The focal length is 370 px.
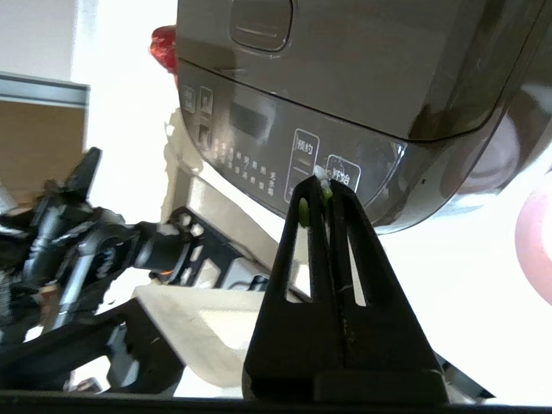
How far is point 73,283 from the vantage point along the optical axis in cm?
52.5

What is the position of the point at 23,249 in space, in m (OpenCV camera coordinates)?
(-0.325, 0.055, 0.486)

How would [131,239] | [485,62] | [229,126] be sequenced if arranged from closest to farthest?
[485,62]
[229,126]
[131,239]

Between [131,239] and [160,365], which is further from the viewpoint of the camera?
[131,239]

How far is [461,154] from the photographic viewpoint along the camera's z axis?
0.18 metres

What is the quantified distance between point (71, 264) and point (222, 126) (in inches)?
15.02

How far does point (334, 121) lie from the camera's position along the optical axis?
18.9 cm

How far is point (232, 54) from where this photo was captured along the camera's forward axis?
23.8 cm

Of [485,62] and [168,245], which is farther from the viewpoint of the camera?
[168,245]

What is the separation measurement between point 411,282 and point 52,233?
441 mm

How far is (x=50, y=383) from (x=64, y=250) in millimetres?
258

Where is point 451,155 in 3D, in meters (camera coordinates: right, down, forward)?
(0.084, -0.025, 0.174)

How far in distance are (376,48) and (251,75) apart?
0.09m

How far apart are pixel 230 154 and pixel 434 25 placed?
0.15 metres

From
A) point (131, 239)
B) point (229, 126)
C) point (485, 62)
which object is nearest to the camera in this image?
point (485, 62)

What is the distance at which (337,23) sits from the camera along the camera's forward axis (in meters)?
0.18

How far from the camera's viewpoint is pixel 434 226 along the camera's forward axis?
0.35m

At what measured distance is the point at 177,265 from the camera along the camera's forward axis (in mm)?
630

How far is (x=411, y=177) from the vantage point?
172 mm

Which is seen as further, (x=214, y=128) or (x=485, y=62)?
(x=214, y=128)

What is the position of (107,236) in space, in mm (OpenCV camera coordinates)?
(-228, 40, 509)

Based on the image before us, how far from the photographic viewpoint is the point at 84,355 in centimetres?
29.8

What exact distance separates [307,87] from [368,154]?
0.05 metres
